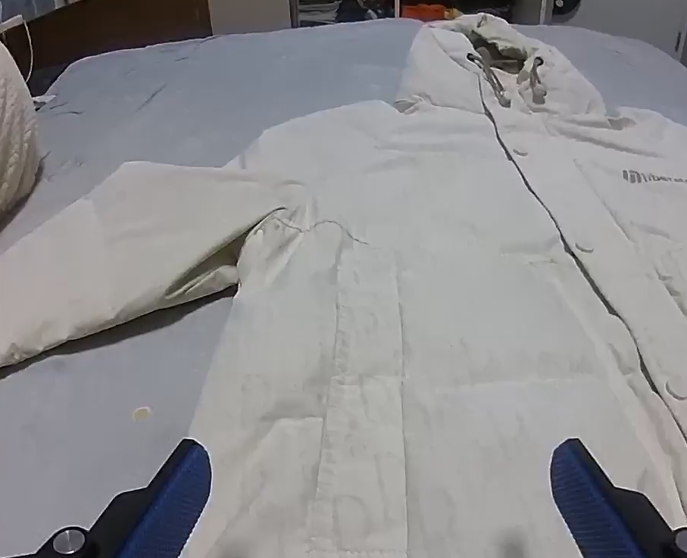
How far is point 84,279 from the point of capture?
0.283 metres

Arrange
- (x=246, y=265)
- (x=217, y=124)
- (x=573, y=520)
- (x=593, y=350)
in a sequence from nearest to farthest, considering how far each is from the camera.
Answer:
(x=573, y=520)
(x=593, y=350)
(x=246, y=265)
(x=217, y=124)

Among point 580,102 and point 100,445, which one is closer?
point 100,445

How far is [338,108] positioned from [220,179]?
16.2 centimetres

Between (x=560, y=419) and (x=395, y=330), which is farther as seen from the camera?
(x=395, y=330)

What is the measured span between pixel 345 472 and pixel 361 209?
7.51 inches

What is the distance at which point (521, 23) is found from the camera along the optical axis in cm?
148.0

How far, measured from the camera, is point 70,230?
0.329 meters

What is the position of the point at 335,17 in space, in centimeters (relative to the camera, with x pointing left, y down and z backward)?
(4.9, -100.6, -159.6)

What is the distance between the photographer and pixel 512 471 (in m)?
0.147

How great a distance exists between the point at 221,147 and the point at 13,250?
24.7 centimetres

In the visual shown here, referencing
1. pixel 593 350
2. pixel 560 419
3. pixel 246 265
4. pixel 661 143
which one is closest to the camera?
pixel 560 419

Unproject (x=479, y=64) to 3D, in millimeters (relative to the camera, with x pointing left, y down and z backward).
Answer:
(-137, -230, -442)

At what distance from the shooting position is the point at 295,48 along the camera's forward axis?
76.9cm

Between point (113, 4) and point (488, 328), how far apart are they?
115.3 centimetres

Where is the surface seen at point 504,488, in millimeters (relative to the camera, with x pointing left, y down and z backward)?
(-55, 72, -142)

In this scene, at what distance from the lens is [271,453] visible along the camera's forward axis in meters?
0.164

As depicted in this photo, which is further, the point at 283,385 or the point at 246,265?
the point at 246,265

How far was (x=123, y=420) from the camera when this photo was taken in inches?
8.63

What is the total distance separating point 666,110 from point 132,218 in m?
0.747

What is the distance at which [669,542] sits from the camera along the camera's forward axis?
57mm

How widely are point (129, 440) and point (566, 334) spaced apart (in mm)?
226

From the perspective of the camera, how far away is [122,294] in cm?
26.5
